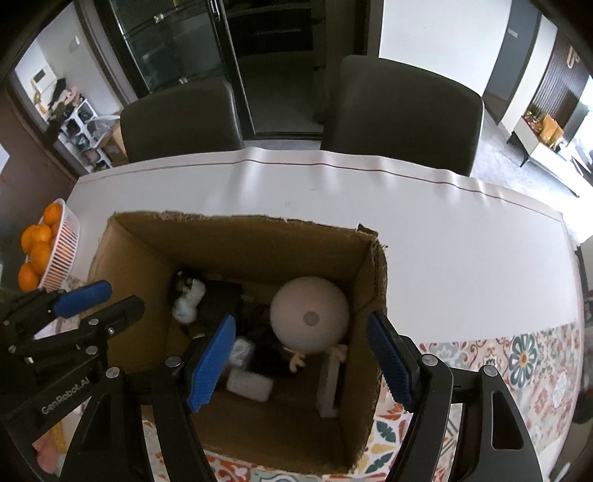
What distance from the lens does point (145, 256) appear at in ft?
0.694

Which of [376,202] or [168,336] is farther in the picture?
[376,202]

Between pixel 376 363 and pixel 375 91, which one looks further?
pixel 375 91

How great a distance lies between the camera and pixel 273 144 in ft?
4.617

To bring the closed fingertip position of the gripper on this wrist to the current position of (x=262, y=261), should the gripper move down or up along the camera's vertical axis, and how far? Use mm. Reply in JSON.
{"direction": "up", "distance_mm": 31}

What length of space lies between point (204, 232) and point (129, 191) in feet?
1.245

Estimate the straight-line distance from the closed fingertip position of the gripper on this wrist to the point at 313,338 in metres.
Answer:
0.074

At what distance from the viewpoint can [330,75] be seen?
3.299 ft

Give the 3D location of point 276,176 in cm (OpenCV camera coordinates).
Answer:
(-3.7, -12.4, 34.6)

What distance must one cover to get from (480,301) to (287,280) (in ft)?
0.901

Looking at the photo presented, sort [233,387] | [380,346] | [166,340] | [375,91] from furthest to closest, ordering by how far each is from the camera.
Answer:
[375,91] > [166,340] > [233,387] > [380,346]

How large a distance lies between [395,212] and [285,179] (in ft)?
0.571

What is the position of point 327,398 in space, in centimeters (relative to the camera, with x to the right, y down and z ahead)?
(2.5, 13.0, 17.8)

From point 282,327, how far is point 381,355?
0.405 feet

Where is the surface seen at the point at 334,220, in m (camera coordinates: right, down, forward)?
(0.048, -0.049, 0.310)

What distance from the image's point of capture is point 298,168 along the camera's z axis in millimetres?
348

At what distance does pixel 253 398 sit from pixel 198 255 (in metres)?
0.151

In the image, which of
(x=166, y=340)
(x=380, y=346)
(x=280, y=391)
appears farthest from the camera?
(x=166, y=340)

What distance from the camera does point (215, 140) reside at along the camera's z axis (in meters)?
0.398

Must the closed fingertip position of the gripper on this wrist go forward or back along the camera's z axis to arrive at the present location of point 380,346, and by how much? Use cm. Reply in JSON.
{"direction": "back", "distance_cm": 3.5}

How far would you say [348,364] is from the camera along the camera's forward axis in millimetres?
175

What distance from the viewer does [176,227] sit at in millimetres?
157

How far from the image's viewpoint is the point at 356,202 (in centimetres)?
31.8

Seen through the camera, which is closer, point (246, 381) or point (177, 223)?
point (177, 223)

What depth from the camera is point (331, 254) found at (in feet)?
0.523

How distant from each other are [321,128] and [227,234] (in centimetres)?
151.5

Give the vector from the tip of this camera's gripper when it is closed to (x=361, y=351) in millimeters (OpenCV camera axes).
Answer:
(41, 30, 14)
